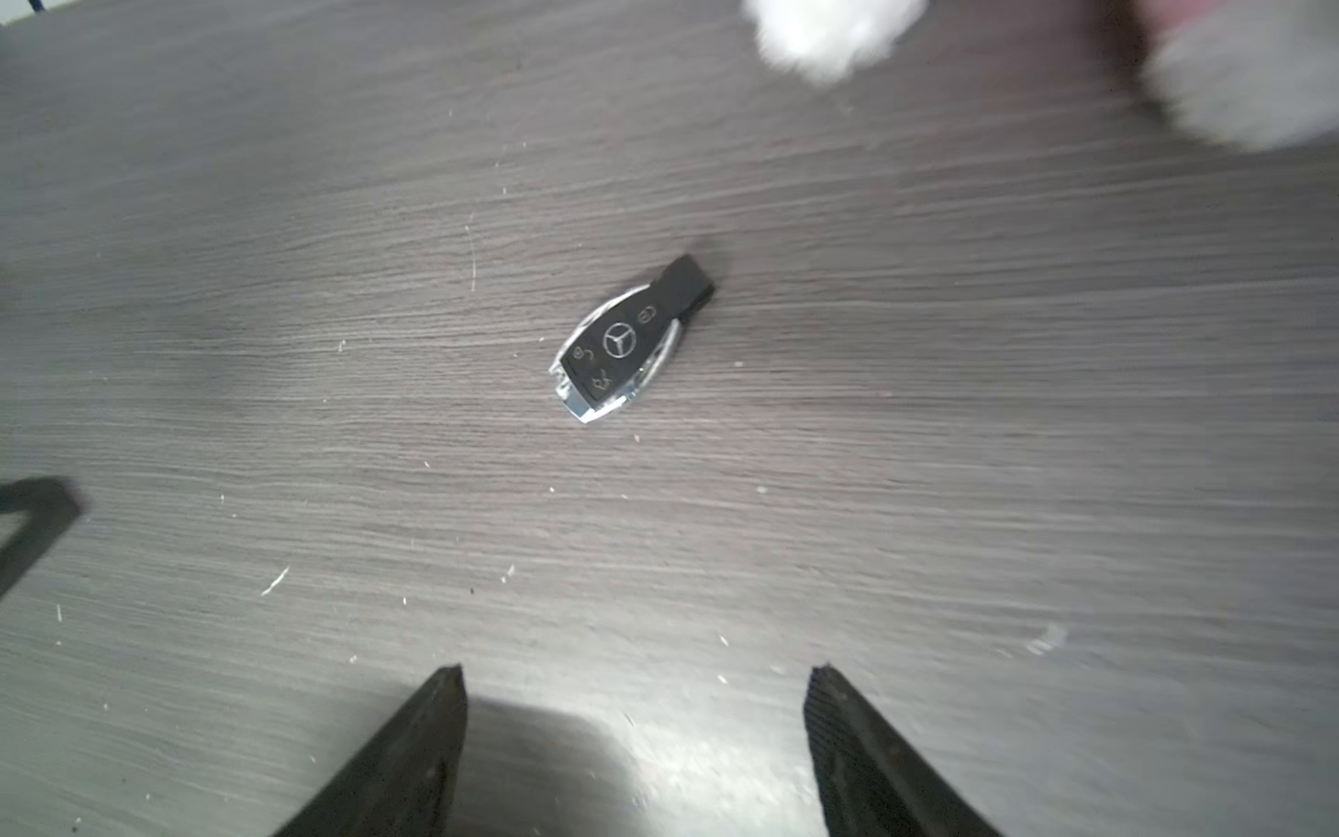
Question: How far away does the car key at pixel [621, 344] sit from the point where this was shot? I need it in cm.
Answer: 18.6cm.

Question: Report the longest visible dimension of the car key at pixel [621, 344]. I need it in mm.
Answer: 75mm.

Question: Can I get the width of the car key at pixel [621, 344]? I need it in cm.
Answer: 3.3cm.

